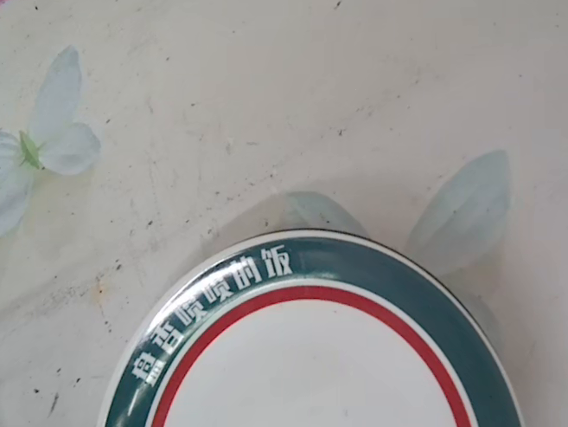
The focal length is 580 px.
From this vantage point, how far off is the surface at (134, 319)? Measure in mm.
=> 295
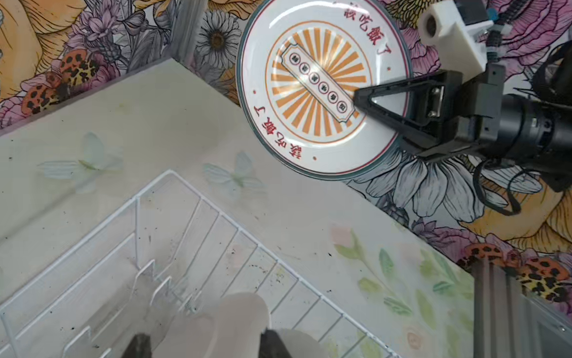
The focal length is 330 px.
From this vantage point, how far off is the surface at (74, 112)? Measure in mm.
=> 478
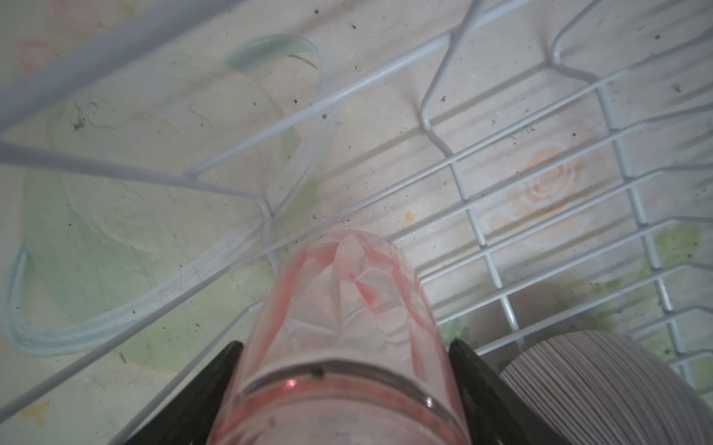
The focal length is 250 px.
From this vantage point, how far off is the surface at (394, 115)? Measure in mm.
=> 152
